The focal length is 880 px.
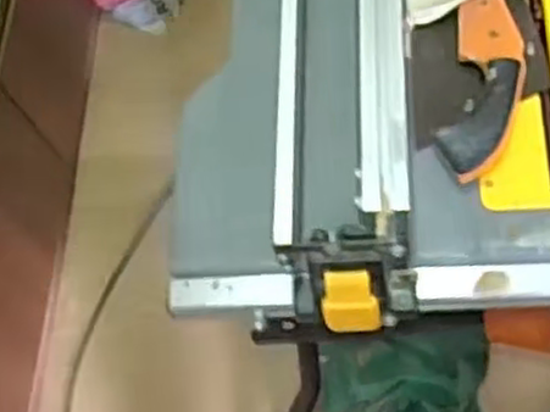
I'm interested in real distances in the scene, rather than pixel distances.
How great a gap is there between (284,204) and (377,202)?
0.217 ft

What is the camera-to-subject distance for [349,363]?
1.272m

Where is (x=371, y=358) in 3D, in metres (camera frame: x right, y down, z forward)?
(0.140, 0.215, 1.250)

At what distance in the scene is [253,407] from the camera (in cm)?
143.6

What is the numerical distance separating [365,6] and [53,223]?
1.050 m

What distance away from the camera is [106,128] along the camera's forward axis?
165.8cm

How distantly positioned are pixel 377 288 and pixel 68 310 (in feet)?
3.413

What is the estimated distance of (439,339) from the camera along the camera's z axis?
47.21 inches

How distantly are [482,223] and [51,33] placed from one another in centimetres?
110.5

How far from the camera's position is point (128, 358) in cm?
147.6

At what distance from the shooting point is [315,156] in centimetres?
65.6

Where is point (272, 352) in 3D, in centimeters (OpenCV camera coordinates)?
(0.3, 23.4, 144.4)

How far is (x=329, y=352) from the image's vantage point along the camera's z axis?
52.17 inches

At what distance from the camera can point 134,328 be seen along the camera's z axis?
4.859ft

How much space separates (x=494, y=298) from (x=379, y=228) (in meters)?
0.274

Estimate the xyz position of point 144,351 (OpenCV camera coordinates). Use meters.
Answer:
(-0.200, 0.230, 1.474)

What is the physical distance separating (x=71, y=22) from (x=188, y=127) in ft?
3.247

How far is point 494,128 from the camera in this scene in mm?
610
